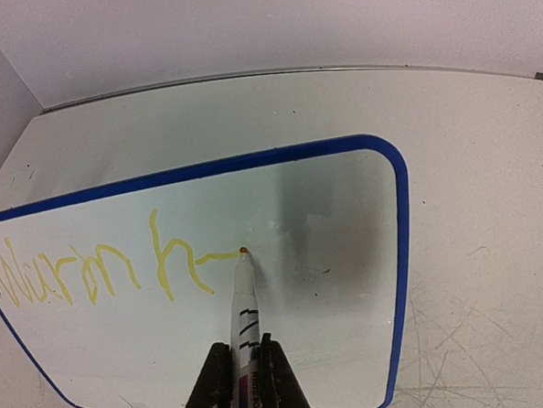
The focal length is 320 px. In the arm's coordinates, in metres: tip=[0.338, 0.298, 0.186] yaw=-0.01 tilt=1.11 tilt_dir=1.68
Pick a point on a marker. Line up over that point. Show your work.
Marker: at (245, 334)
Spot straight below the gripper: (298, 378)
Gap right in the picture ~ 0.000 m
Gap up in the picture ~ 0.006 m
Picture right, in the arm's axes = (cos(yaw), sin(yaw)) = (cos(-0.01), sin(-0.01)) = (1.000, -0.010)
Picture up, in the arm's axes = (-sin(yaw), cos(yaw)) = (0.010, 1.000)
Move = gap right * picture right + gap up * picture up = 0.000 * (1.000, -0.010) + 0.006 * (0.010, 1.000) = (0.000, 0.006) m
Goal = tip + move = (0.338, 0.298) + (0.000, 0.006) = (0.338, 0.304) m
Distance to move = sqrt(0.000**2 + 0.006**2) = 0.006 m
Lined up before moving (within 0.02 m)? 0.006 < 0.02, so yes
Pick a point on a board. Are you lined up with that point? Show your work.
Board: at (113, 273)
Spot straight below the gripper: (298, 378)
Gap right in the picture ~ -0.086 m
Gap up in the picture ~ 0.049 m
Picture right, in the arm's axes = (cos(yaw), sin(yaw)) = (cos(-0.01), sin(-0.01)) = (1.000, -0.010)
Picture up, in the arm's axes = (-sin(yaw), cos(yaw)) = (0.010, 1.000)
Move = gap right * picture right + gap up * picture up = -0.086 * (1.000, -0.010) + 0.049 * (0.010, 1.000) = (-0.086, 0.050) m
Goal = tip + move = (0.338, 0.298) + (-0.086, 0.050) = (0.252, 0.348) m
Distance to move = sqrt((-0.086)**2 + 0.050**2) = 0.099 m
Lined up (within 0.02 m)? 0.099 >= 0.02, so no
